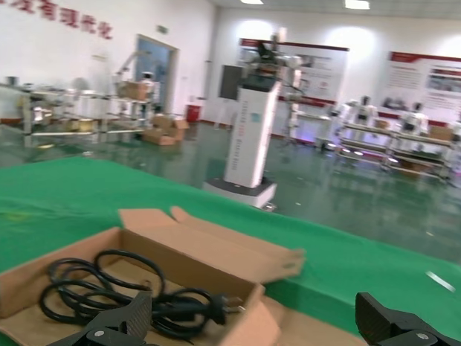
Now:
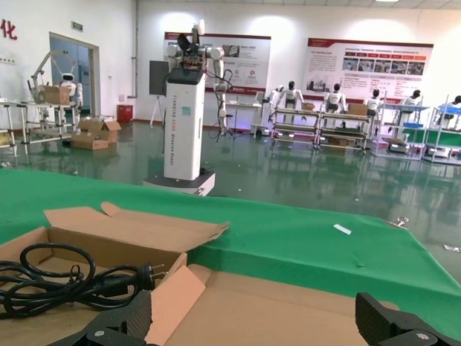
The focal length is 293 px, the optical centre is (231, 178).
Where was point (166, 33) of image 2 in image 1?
[242, 40]
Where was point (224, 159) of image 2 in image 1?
[283, 169]
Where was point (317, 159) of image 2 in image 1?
[384, 182]
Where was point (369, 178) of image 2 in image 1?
[444, 211]
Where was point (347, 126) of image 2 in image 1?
[425, 150]
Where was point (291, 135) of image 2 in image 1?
[358, 153]
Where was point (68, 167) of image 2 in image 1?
[136, 158]
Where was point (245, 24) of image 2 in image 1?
[323, 35]
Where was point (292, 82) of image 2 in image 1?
[366, 98]
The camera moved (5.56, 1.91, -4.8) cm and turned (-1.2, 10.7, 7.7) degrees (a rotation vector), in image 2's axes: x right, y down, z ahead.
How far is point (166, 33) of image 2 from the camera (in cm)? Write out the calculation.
Same point in image 1: (242, 40)
Lens distortion: small
With the camera's turn undone = (242, 40) rotated by (1.2, -10.7, -7.7) degrees = (167, 34)
Parallax in x = 167 - 166 = 1 px, too small to triangulate
Depth ~ 643.2 cm
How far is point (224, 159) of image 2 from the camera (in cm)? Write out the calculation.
Same point in image 1: (283, 169)
Lens distortion: small
With the camera's turn undone = (283, 169) rotated by (1.2, -10.7, -7.7) degrees = (226, 160)
Parallax in x = 226 - 224 = 2 px, too small to triangulate
Depth ~ 452.4 cm
